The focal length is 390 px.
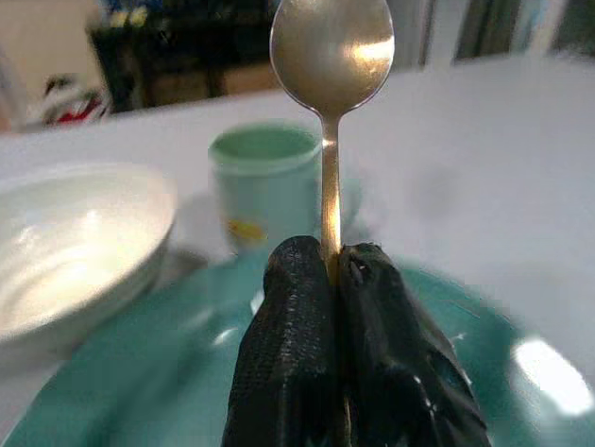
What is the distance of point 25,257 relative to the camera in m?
0.25

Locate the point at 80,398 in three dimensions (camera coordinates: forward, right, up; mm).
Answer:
(164, -93, -75)

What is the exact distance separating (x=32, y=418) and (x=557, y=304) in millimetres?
272

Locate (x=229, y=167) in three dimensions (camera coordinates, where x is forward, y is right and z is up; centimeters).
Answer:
(23.2, -4.1, 3.3)

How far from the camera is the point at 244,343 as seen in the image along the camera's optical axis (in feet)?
0.22

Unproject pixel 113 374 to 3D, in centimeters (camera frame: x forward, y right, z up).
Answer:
(17.5, -8.4, -6.9)

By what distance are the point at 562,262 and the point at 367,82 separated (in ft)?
0.72

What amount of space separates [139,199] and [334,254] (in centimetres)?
19.6

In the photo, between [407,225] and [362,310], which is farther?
[407,225]

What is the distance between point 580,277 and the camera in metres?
0.24

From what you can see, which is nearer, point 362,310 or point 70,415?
point 362,310

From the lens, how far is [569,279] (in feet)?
0.80

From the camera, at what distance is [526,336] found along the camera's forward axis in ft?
0.56

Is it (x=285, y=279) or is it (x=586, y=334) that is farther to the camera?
(x=586, y=334)

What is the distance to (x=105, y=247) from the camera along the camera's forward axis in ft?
0.85

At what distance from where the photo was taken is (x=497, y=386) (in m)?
0.16

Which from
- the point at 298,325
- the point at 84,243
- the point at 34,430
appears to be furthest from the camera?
the point at 84,243

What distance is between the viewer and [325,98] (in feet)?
0.40

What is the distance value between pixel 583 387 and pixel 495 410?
35 millimetres

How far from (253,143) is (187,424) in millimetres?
186

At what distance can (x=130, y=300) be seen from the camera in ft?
0.63

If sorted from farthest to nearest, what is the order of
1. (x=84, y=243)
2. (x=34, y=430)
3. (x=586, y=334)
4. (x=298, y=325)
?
(x=84, y=243), (x=586, y=334), (x=34, y=430), (x=298, y=325)

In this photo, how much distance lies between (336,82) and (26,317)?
223 millimetres
